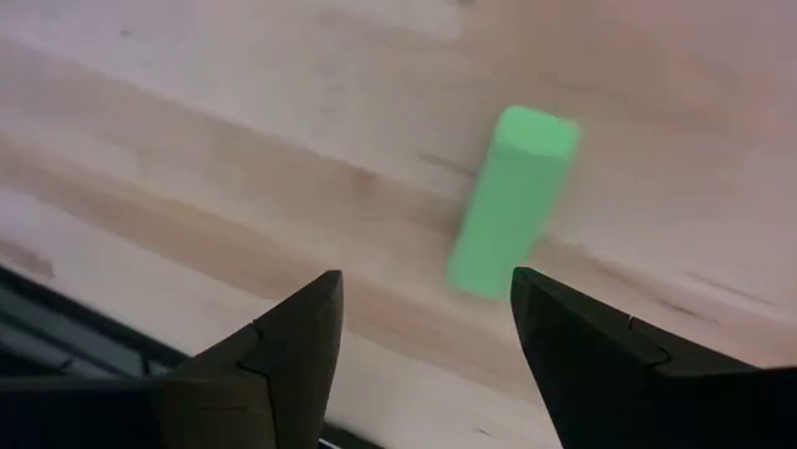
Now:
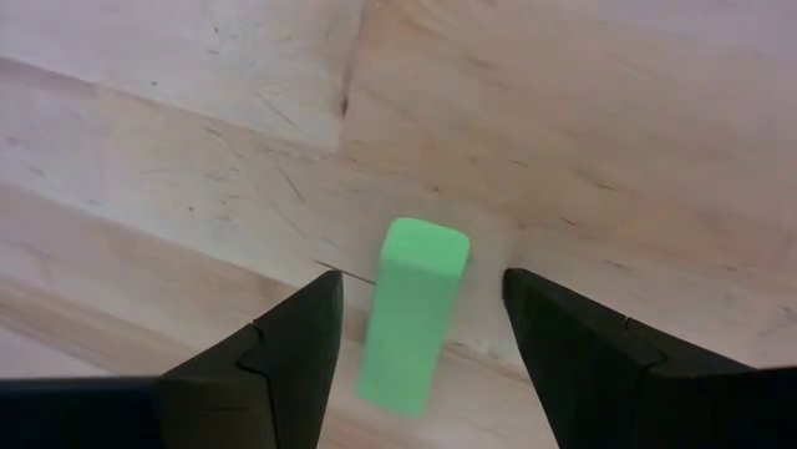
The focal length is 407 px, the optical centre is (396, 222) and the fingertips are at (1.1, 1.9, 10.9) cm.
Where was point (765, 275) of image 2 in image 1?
out of view
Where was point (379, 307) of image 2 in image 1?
[477, 201]
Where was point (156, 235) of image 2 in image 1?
[261, 130]
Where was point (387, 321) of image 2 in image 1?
[484, 214]
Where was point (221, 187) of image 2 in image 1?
[331, 79]
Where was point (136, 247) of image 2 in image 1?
[240, 143]
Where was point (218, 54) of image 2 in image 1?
out of view
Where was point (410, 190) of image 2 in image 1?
[524, 78]
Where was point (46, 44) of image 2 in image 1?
out of view
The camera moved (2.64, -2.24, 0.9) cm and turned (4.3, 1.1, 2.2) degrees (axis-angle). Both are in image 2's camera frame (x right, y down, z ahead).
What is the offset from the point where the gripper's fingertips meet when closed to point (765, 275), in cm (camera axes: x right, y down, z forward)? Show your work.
Same point in image 1: out of view, so can't triangulate
Depth by eye ≈ 8.7 cm
Right of the camera ≈ 8.0 cm
Down from the camera ≈ 1.2 cm
Offset = (right, down, depth) − fingertips = (8.0, 1.2, 8.7) − (1.1, 1.9, 10.9) = (6.9, -0.7, -2.2) cm
Between the fingers? no
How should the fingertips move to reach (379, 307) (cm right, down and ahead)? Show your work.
Same point in image 1: (477, 201)
Lens distortion: small
With the camera's turn undone = (477, 201) rotated by (-4.3, -1.1, -2.2) degrees = (469, 229)
Parallax in x = 469 − 379 = 90 px
Pixels from centre = 469 − 396 = 73 px
Depth = (focal length × move right − pixels from centre × move ahead) ÷ parallax = (407 × 2.64 − 73 × 0.9) ÷ 90 = (1074.48 − 65.7) ÷ 90 = 1008.78 ÷ 90 = 11.2 cm
Right of the camera = (x − centre x) × depth ÷ focal length = (379 − 396) × 11.2 ÷ 407 = -0.5 cm
Down from the camera = (y − centre y) × depth ÷ focal length = (307 − 222) × 11.2 ÷ 407 = 2.3 cm
Offset = (right, down, depth) − fingertips = (-0.5, 2.3, 11.2) − (1.1, 1.9, 10.9) = (-1.6, 0.4, 0.3) cm
Between the fingers? yes
